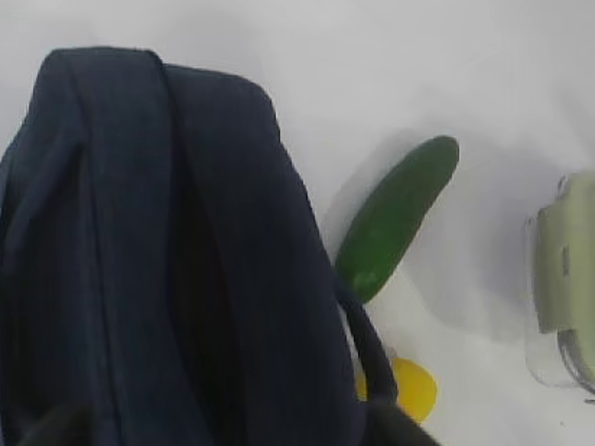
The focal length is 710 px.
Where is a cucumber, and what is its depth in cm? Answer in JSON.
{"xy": [389, 220], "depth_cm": 48.3}
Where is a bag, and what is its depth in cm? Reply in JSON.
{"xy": [158, 289], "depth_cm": 24.4}
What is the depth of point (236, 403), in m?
0.253
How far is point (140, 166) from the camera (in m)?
0.259
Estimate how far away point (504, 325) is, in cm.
52.5
